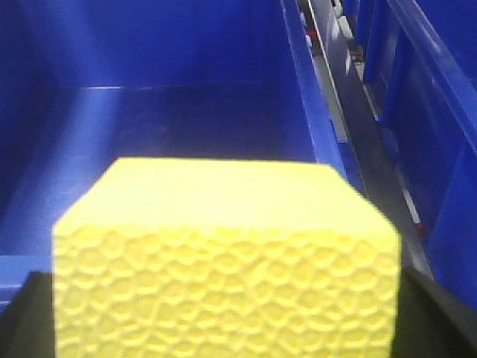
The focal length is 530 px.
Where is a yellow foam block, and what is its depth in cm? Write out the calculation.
Pixel: (228, 297)
Endpoints: (53, 296), (397, 296)
Size in the image = 397 − 53 = 344 px
Actual size ≈ 5.3 cm
Depth = focal length × actual size / size in the image = 530 × 5.3 / 344 = 8.2 cm
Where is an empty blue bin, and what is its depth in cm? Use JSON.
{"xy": [149, 128], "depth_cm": 67.4}
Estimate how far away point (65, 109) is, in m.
0.708
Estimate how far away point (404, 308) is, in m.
0.095
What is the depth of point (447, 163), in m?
0.451
